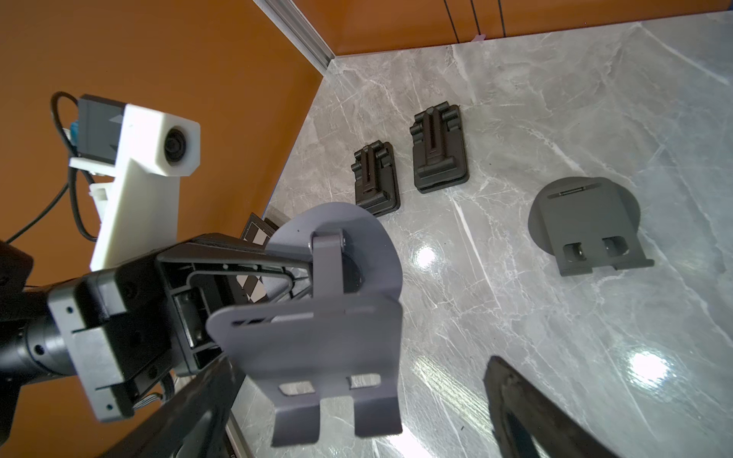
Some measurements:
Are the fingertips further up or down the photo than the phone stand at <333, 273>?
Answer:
down
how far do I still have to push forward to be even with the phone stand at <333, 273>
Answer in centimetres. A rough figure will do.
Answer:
approx. 5cm
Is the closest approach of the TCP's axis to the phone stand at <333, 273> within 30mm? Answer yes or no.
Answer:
yes
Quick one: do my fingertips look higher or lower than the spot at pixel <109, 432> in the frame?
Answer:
higher
